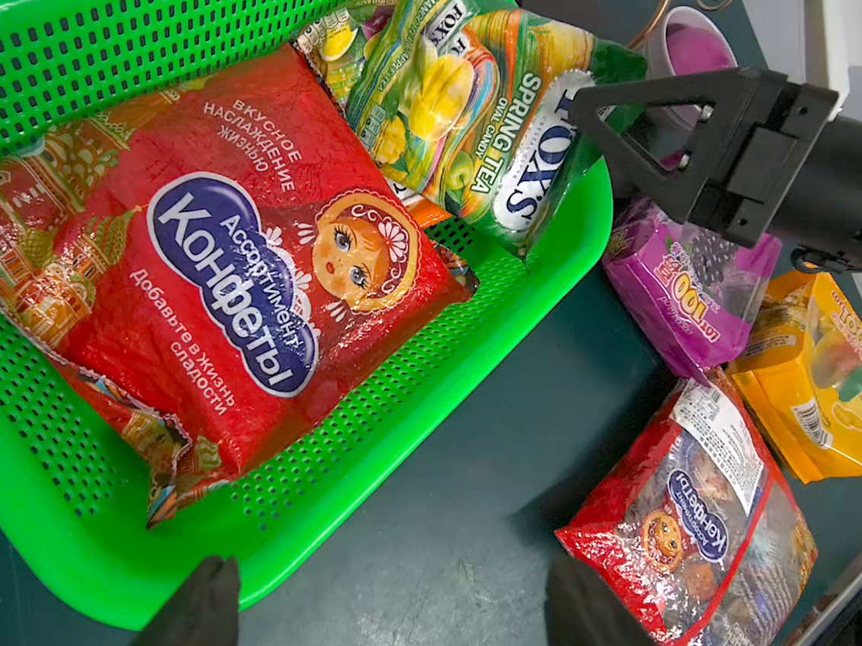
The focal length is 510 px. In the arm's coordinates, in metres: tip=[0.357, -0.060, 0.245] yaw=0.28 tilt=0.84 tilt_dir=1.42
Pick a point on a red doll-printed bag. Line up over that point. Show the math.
Red doll-printed bag: at (223, 267)
Going straight down, the gripper lands at: (248, 509)
Error right in the image ≈ -0.020 m
Error up in the image ≈ 0.108 m
Image right, in the arm's axes = (cos(yaw), sin(yaw)) = (cos(0.28), sin(0.28)) = (0.961, 0.276)
Image up, in the arm's axes = (-sin(yaw), cos(yaw)) = (-0.276, 0.961)
Move = error right × image right + error up × image up = -0.020 × (0.961, 0.276) + 0.108 × (-0.276, 0.961) = (-0.049, 0.098) m
Goal = tip + move = (0.357, -0.060) + (-0.049, 0.098) = (0.308, 0.038) m
Distance to move = √((-0.049)² + 0.098²) = 0.110 m
Lined up before the move (within 0.02 m)? 0.110 ≥ 0.02, so no
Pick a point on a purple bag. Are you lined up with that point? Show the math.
Purple bag: at (678, 298)
Going straight down, the gripper lands at: (248, 509)
Error right in the image ≈ 0.332 m
Error up in the image ≈ 0.137 m
Image right, in the arm's axes = (cos(yaw), sin(yaw)) = (cos(0.28), sin(0.28)) = (0.961, 0.276)
Image up, in the arm's axes = (-sin(yaw), cos(yaw)) = (-0.276, 0.961)
Move = error right × image right + error up × image up = 0.332 × (0.961, 0.276) + 0.137 × (-0.276, 0.961) = (0.281, 0.223) m
Goal = tip + move = (0.357, -0.060) + (0.281, 0.223) = (0.638, 0.163) m
Distance to move = √(0.281² + 0.223²) = 0.359 m
Lined up (within 0.02 m)? 0.359 ≥ 0.02, so no
